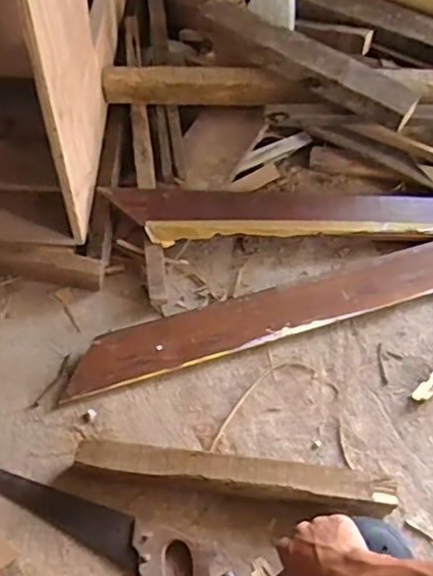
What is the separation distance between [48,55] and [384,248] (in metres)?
0.636

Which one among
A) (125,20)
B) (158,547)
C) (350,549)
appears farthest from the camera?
(125,20)

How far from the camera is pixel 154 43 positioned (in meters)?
1.249

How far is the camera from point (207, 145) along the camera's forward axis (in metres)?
1.127

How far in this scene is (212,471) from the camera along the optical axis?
799 mm

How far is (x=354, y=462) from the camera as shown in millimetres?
876

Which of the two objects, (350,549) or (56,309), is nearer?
(350,549)

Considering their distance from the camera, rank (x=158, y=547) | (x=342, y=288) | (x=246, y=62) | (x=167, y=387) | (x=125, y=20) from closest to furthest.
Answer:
(x=158, y=547) < (x=167, y=387) < (x=342, y=288) < (x=246, y=62) < (x=125, y=20)

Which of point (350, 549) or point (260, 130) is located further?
point (260, 130)

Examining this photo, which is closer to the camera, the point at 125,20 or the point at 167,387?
the point at 167,387

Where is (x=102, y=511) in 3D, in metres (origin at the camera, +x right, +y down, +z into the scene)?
(-0.154, 0.304, 0.804)

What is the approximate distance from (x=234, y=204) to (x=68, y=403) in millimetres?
444

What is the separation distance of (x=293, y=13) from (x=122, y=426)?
832 millimetres

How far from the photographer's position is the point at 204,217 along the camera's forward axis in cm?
107.3

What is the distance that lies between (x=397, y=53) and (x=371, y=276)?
0.496 metres

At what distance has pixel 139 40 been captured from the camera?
4.128ft

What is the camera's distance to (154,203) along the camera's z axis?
103.5cm

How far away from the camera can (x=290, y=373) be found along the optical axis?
959 millimetres

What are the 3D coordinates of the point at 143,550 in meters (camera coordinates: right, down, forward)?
(-0.095, 0.343, 0.768)

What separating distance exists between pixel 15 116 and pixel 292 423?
0.766 metres

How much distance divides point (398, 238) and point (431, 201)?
4.52 inches

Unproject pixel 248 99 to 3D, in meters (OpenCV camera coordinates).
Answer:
(0.058, -0.337, 1.119)

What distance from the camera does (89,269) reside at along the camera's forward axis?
98.1 centimetres
